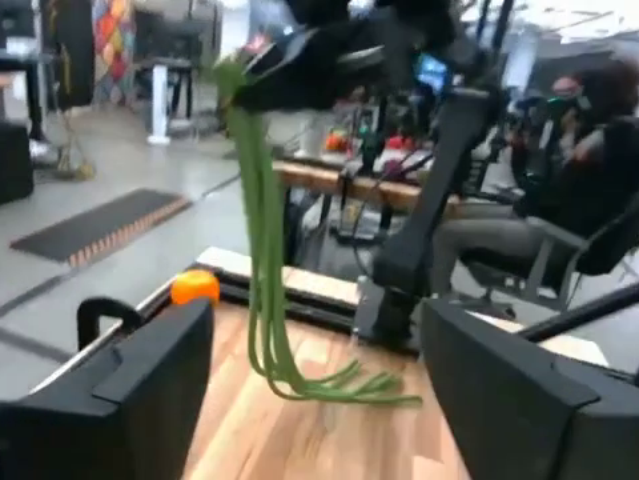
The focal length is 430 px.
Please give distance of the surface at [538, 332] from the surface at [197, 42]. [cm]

As the crow flies, the surface at [538, 332] to the surface at [197, 42] is 577.0 cm.

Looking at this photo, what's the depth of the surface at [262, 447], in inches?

The z-distance from the camera to the surface at [262, 447] is 19.0 in.

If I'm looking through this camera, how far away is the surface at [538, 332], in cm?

Looking through the camera, the surface at [538, 332] is about 64.7 cm away.

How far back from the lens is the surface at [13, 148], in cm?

Seen from the camera, the surface at [13, 148] lies at a depth of 294.6 cm.

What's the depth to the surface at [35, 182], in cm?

The camera is separated from the surface at [35, 182] by 348.7 cm.

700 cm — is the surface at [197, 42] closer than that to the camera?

Yep

